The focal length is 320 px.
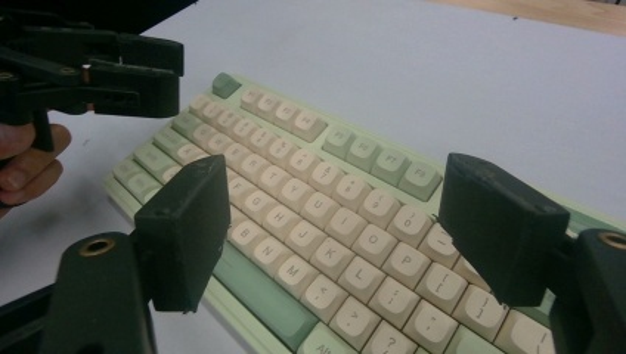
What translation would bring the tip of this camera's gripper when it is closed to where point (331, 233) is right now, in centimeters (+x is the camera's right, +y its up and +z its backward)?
(0.2, -2.2, -6.3)

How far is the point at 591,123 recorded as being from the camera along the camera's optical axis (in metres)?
0.22

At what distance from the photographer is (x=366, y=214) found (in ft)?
0.57

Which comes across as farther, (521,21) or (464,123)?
(521,21)

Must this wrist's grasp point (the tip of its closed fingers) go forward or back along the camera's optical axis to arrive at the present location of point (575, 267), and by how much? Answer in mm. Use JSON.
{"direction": "back", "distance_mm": 46}

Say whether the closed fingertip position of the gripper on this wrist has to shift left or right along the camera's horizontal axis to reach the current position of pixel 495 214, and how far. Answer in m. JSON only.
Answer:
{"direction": "right", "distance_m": 0.038}

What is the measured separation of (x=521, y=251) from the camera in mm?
73

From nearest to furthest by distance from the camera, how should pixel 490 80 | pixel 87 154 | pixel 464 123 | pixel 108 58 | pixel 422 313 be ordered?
pixel 422 313
pixel 108 58
pixel 464 123
pixel 490 80
pixel 87 154

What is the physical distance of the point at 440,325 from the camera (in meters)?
0.14

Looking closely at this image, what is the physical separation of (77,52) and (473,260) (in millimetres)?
239

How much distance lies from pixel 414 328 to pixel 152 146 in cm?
21.1

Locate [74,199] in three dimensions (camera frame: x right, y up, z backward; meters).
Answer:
(-0.193, -0.018, -0.258)

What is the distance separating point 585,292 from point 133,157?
26.0cm

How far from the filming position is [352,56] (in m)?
0.32

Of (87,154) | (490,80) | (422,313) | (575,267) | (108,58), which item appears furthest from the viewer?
(87,154)

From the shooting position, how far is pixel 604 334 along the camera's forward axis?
54 mm

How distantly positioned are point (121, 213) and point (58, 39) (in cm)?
12.1

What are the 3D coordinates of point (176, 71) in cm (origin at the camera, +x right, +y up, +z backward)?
(-9.7, 7.7, -23.0)

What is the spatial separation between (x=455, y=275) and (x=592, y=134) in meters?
0.16

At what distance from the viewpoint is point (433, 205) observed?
17.4 centimetres

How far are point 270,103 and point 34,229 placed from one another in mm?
207

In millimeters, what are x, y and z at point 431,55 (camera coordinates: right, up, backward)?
(113, 115, -299)

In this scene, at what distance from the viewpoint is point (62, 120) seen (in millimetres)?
327

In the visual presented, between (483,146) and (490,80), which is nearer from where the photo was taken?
(483,146)

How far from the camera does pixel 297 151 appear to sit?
0.20 metres

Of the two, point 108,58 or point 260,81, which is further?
point 260,81

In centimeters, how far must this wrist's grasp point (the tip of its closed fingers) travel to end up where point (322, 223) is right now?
6.8
